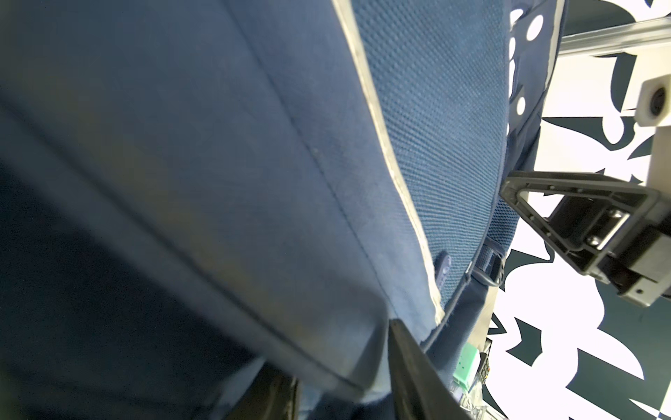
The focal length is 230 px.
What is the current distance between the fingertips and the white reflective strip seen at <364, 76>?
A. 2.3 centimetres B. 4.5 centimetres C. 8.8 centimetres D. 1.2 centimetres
C
